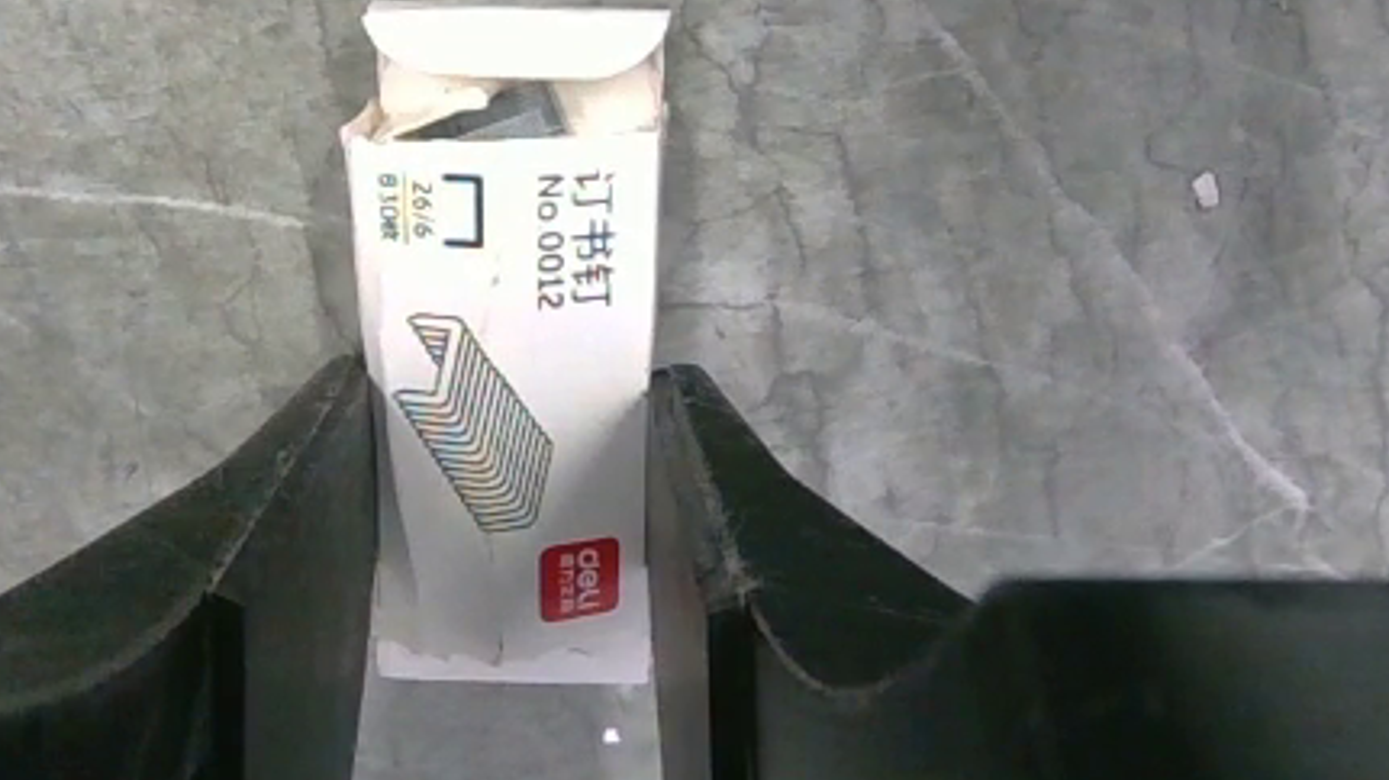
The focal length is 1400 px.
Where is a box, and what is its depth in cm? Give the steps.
Pixel: (504, 140)
Endpoints: (362, 339), (649, 348)
Apparent span = sqrt((649 - 362)**2 + (348 - 339)**2) = 287 px
Real span ~ 2.8 cm
Depth = focal length * real span / apparent span = 1400 * 2.8 / 287 = 13.7 cm
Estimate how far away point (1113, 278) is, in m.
0.162
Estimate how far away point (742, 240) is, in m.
0.154
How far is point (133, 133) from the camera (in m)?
0.142
